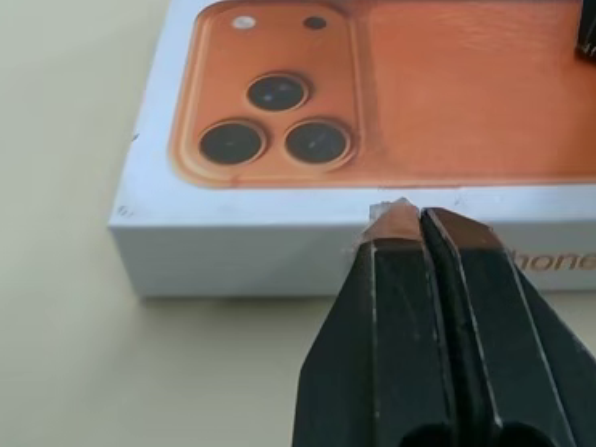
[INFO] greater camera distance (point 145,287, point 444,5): Point 444,5
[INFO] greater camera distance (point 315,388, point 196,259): Point 196,259
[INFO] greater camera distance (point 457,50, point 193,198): Point 457,50
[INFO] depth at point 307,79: 14.5 centimeters
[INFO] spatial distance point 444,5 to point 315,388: 12.3 centimeters
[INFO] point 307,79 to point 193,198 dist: 4.1 centimeters
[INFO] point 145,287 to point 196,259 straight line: 1.5 centimeters
